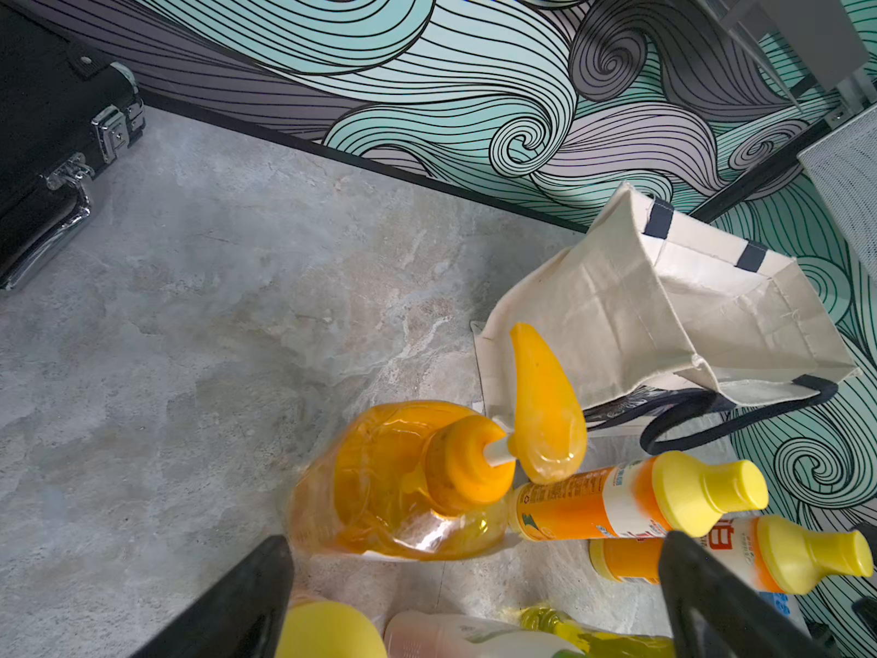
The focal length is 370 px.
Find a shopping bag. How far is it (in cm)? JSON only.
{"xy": [702, 330], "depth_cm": 48.2}
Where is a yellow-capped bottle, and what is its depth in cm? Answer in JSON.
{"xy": [662, 494], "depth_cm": 25.8}
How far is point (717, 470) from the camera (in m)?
0.246
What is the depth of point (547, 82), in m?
0.493
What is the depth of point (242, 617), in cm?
7.3
